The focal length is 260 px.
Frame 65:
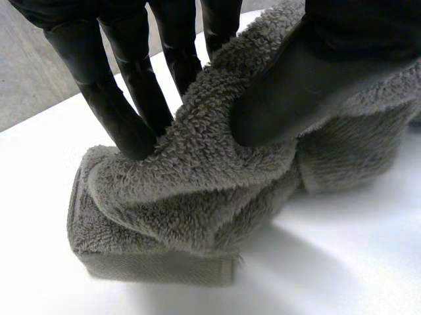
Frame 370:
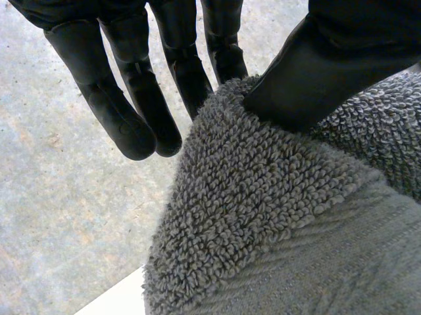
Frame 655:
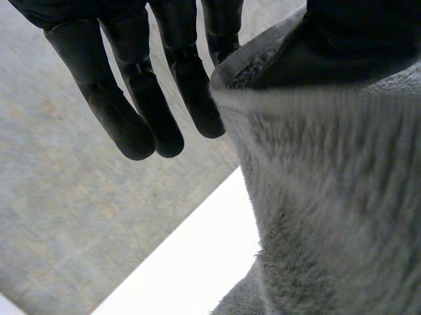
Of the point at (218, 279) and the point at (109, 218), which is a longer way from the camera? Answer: the point at (109, 218)
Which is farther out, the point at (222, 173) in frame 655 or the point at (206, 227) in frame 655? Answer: the point at (222, 173) in frame 655
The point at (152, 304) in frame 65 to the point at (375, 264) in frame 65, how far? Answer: 222 millimetres
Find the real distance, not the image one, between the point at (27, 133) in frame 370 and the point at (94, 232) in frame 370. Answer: 303 millimetres
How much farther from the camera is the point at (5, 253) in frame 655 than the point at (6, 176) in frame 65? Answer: 126 millimetres
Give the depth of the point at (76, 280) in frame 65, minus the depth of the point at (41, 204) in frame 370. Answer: -378 millimetres
